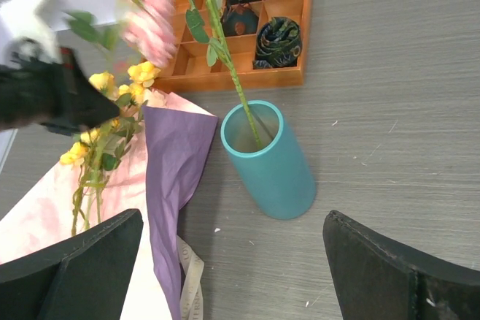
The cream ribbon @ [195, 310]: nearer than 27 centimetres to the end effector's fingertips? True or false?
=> false
